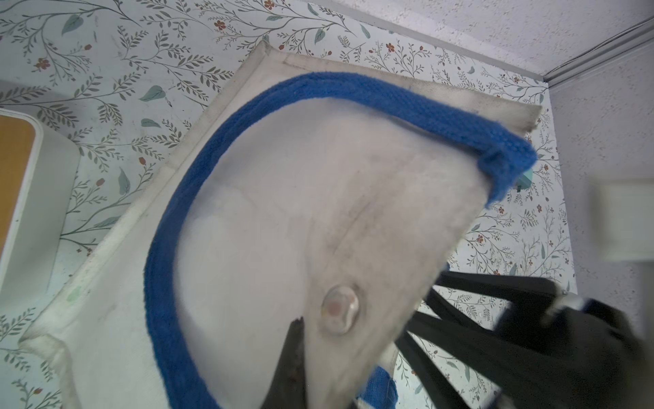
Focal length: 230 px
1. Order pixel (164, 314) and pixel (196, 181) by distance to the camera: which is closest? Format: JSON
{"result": "pixel (164, 314)"}
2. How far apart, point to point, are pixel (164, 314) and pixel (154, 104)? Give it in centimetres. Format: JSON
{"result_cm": 28.1}
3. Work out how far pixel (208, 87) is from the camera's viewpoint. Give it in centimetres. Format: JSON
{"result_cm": 32.7}
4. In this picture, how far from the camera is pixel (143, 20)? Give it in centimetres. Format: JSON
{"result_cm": 31.1}
